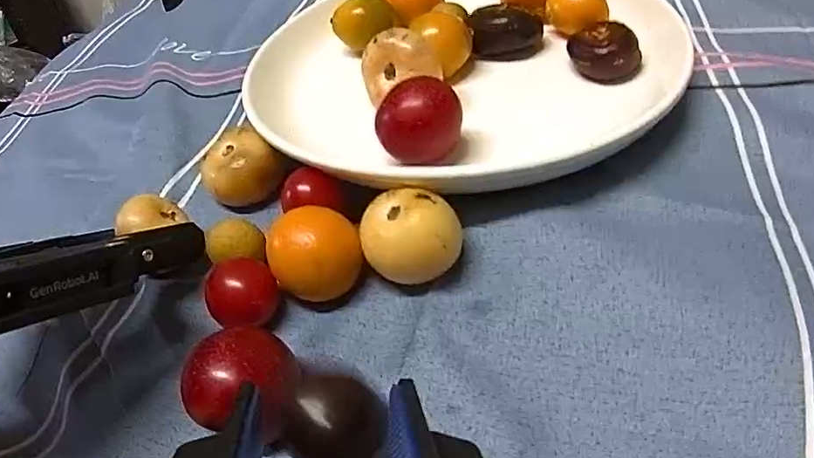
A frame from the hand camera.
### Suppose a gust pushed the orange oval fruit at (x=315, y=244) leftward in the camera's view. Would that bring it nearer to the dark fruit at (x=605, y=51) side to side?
no

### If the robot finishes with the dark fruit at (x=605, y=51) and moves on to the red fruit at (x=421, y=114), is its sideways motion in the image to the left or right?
left

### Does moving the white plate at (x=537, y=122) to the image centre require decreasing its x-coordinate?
yes

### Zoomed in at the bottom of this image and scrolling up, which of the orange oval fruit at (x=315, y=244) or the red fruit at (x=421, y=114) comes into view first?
the orange oval fruit

